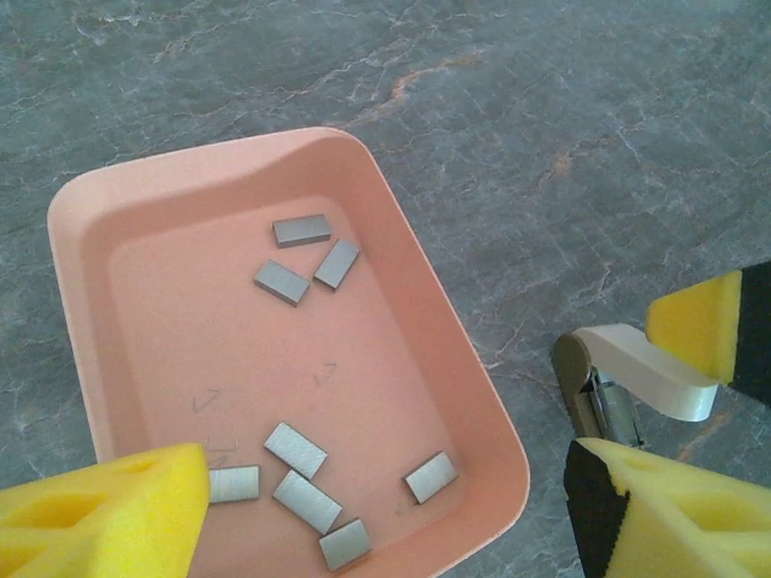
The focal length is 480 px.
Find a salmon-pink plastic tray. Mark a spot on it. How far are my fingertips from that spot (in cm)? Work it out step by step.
Where the fingertips would meet: pixel (385, 465), depth ≈ 9.4 cm
Salmon-pink plastic tray: pixel (190, 354), depth ≈ 20.2 cm
Ahead = object depth − fingertip depth = 20.2 − 9.4 = 10.8 cm
Right of the fingertips ≈ -8.2 cm
Down from the fingertips ≈ -0.7 cm
Distance = √(ahead² + right² + down²) = √(10.8² + (-8.2)² + (-0.7)²) = 13.6 cm
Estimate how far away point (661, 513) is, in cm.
6.3
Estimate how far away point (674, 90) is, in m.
0.36
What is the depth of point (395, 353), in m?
0.22
